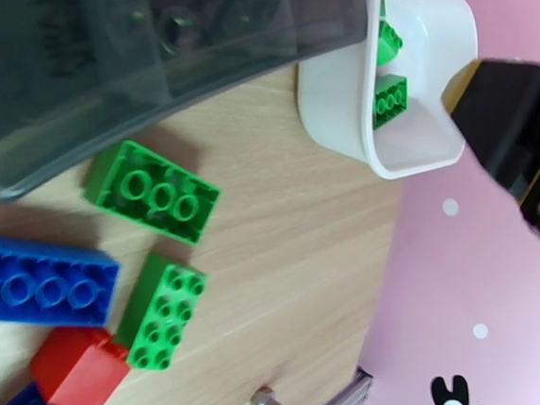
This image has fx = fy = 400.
(1) If I put my fingers on the right side of the blue lego @ (34, 283), from the camera's view, are they between the blue lego @ (34, 283) and the green lego @ (134, 183)?
A) yes B) no
Solution: A)
(2) If the photo is trimmed a little at a time from the top, which of the green lego @ (134, 183) or the red lego @ (78, 367) gets cut off first?
A) the red lego B) the green lego
Solution: B)
(3) Scanning this photo from bottom to top, which of the blue lego @ (34, 283) or the red lego @ (78, 367) do you reach last?
A) the red lego B) the blue lego
Solution: B)
